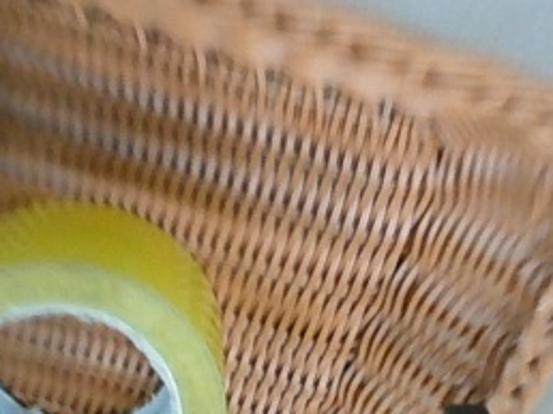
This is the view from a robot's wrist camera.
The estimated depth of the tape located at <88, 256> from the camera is 25.5 cm.
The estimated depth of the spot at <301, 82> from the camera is 27.5 cm.
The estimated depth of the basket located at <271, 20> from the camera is 21.6 cm.
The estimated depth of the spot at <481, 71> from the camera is 22.4 cm.
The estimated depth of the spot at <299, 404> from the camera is 32.6 cm.
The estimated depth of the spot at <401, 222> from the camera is 29.8 cm.
